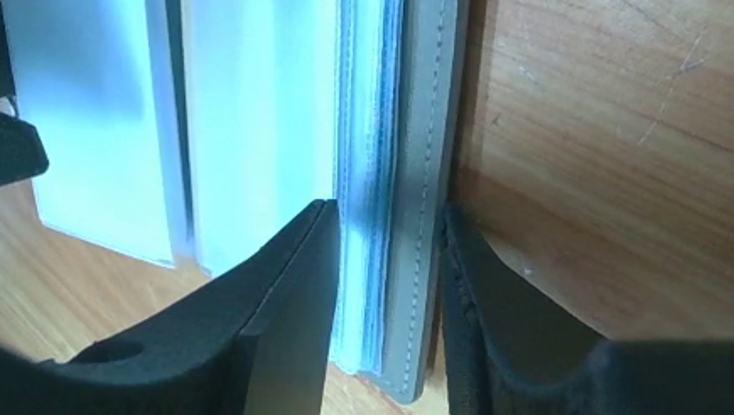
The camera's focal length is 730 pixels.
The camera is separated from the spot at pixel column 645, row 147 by 118 mm.
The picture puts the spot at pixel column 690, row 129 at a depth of 111 mm.
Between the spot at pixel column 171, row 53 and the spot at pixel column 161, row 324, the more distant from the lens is the spot at pixel column 171, row 53.
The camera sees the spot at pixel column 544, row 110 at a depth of 129 mm.
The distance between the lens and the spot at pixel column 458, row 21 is 130 mm.
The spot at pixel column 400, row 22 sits 137 mm from the camera.
